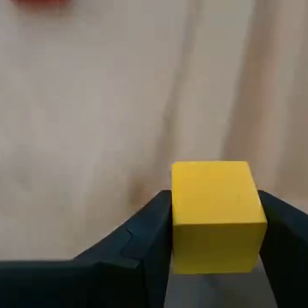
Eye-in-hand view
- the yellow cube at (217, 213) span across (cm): 2.9
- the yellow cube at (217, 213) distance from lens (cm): 8.7
